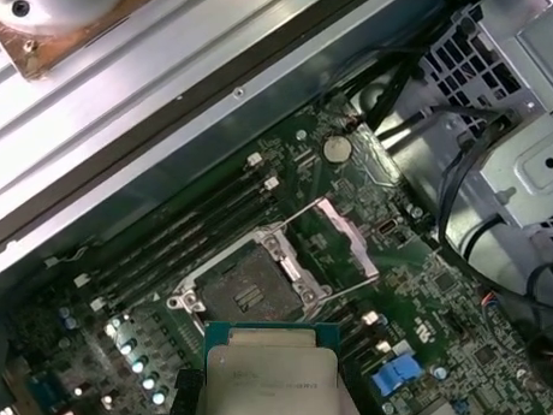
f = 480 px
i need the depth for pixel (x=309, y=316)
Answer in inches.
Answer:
Its depth is about 13.4 inches.
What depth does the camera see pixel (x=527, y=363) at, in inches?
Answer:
13.8 inches or so.
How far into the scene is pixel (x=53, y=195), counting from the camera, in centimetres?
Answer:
It's about 19.3 centimetres away.
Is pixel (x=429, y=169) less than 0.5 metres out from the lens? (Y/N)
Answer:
Y
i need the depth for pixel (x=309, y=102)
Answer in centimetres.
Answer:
Close to 35.1 centimetres.
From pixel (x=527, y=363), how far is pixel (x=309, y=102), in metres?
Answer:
Straight line: 0.243 metres.
